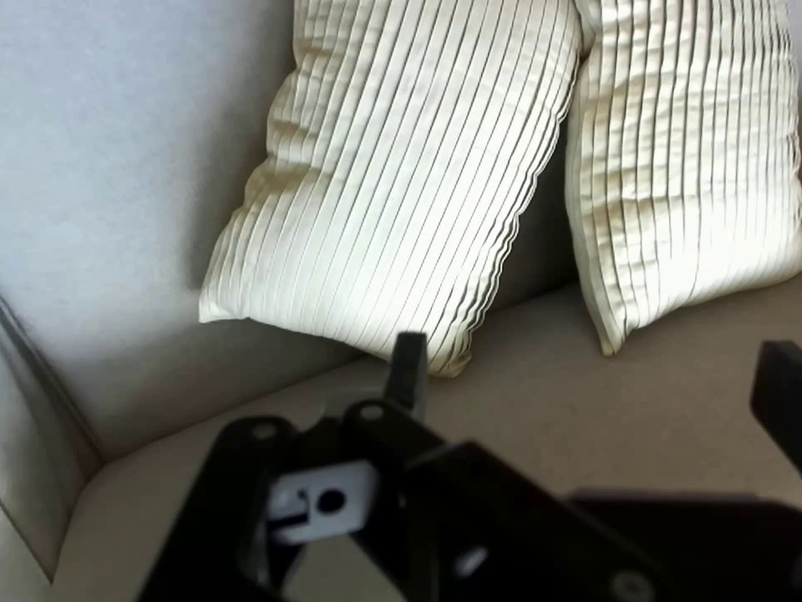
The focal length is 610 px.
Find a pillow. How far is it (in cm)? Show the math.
Pixel: (421, 105)
Opposite edges: (268, 121), (525, 206)
Size in pixels = √((525 − 268)² + (206 − 121)²) = 271 px
Real size ≈ 24.7 cm
Depth = focal length × real size ÷ size in pixels = 610 × 24.7 ÷ 271 = 55.6 cm
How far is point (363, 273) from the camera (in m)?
0.575
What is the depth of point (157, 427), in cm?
69.5
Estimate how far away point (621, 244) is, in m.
0.579
